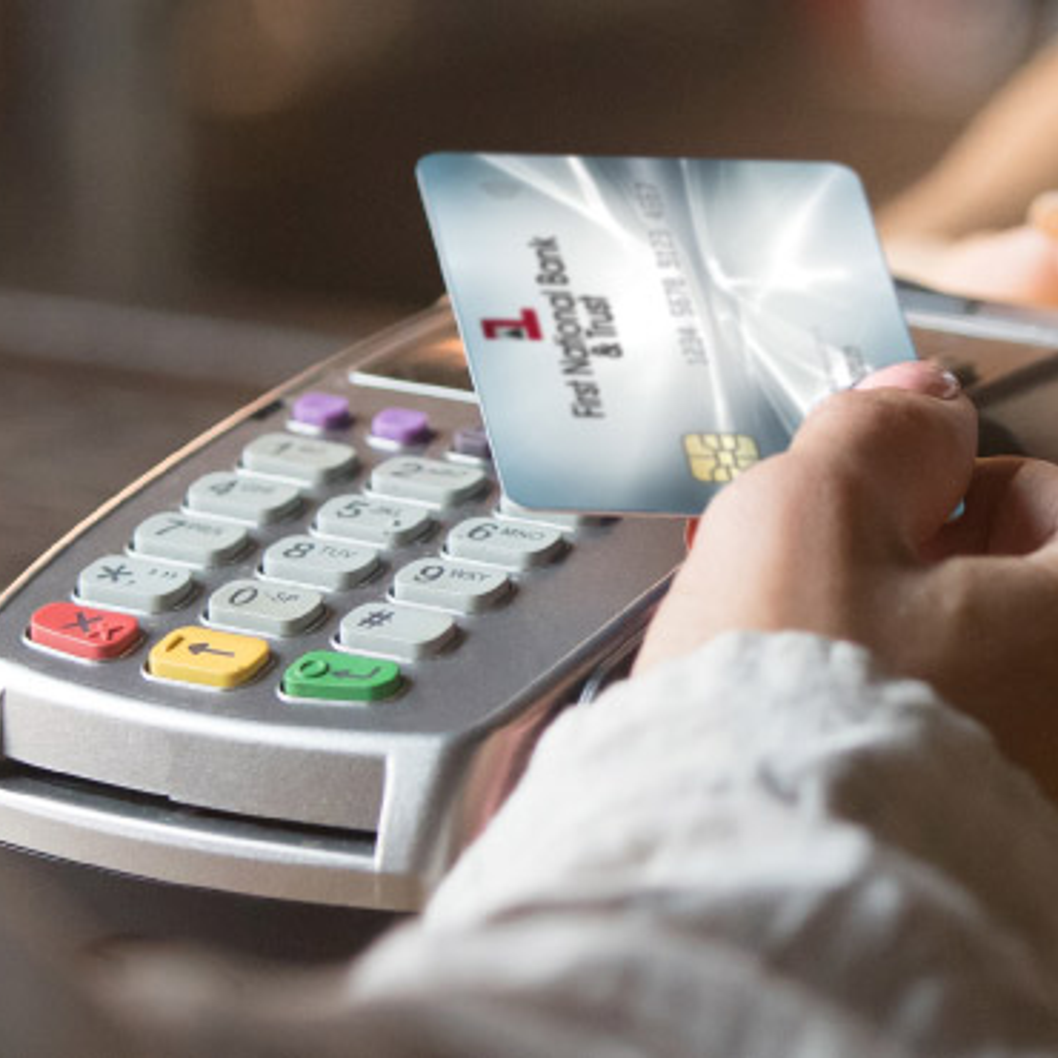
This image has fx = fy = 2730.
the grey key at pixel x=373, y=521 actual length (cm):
1.4
